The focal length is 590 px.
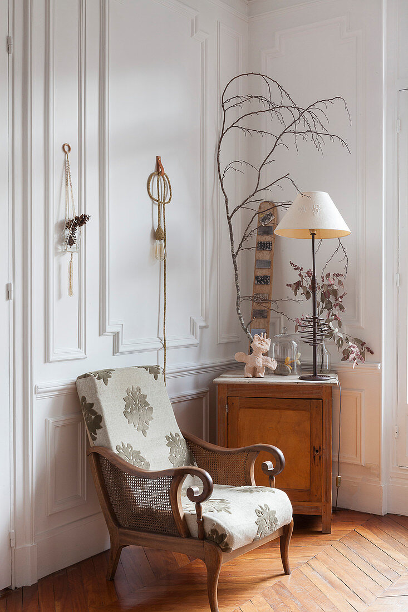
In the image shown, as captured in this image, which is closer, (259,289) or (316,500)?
(316,500)

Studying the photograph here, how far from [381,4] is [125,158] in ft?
5.98

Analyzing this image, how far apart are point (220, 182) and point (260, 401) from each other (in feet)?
4.65

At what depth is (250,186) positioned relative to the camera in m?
4.00

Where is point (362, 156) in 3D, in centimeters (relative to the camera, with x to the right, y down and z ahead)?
(96, -91, 355)

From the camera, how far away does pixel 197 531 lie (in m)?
2.31

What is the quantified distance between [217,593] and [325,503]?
874 mm

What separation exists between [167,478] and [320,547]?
1096 millimetres

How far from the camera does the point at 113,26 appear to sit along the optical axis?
9.77ft

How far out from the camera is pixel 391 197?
350 centimetres

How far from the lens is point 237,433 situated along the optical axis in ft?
10.7

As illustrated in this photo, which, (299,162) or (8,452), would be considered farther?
(299,162)

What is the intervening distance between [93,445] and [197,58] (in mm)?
2368

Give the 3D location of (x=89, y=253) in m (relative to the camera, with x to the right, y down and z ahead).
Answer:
(-0.56, -0.26, 2.87)

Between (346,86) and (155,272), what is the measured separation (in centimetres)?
168

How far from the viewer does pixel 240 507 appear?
2385 millimetres

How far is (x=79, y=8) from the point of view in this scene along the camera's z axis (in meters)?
2.79

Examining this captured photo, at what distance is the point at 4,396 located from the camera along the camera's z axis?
8.21 ft

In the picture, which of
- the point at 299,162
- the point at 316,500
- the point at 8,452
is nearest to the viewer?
the point at 8,452

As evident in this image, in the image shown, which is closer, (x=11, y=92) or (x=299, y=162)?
(x=11, y=92)

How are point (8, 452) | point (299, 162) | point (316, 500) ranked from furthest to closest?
point (299, 162) → point (316, 500) → point (8, 452)

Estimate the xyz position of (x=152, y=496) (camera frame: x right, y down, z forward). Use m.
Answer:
(-0.21, 0.79, 2.44)

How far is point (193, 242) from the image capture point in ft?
11.6
